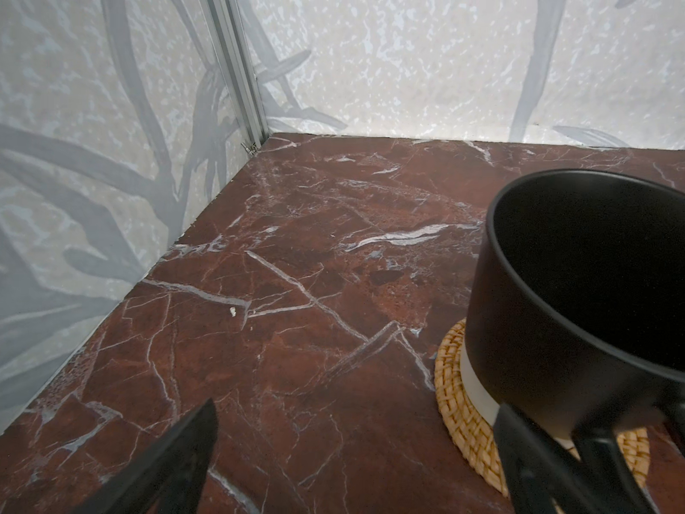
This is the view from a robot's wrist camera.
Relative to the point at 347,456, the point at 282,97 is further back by 289mm.
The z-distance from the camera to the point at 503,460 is 88mm.
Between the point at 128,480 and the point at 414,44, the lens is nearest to the point at 128,480.
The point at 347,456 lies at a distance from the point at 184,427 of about 102mm.
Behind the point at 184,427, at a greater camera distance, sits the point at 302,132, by 391mm.
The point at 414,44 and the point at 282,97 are 202mm apart.
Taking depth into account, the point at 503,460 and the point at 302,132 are 473mm apart.
